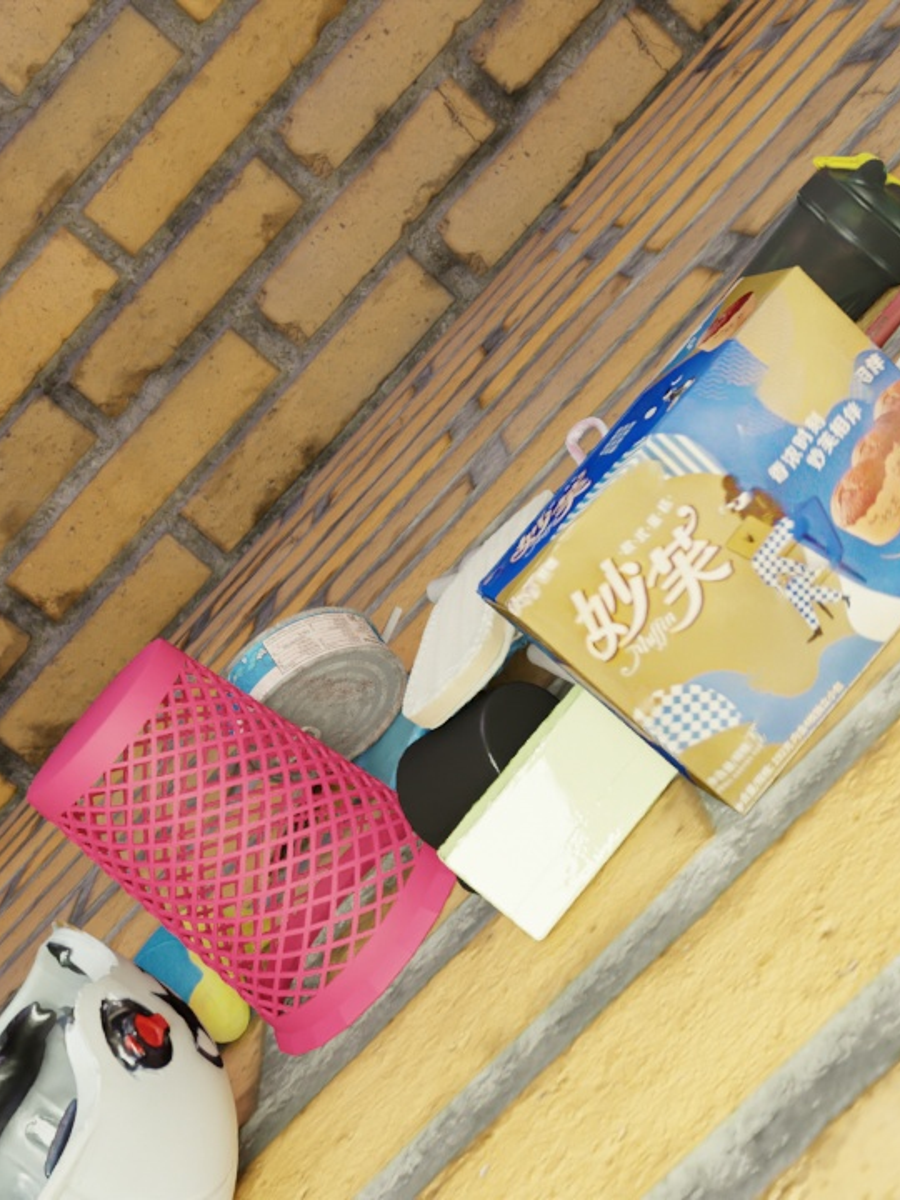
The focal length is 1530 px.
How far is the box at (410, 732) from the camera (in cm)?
116.4
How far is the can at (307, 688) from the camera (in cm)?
107.0
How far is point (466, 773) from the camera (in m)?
0.848
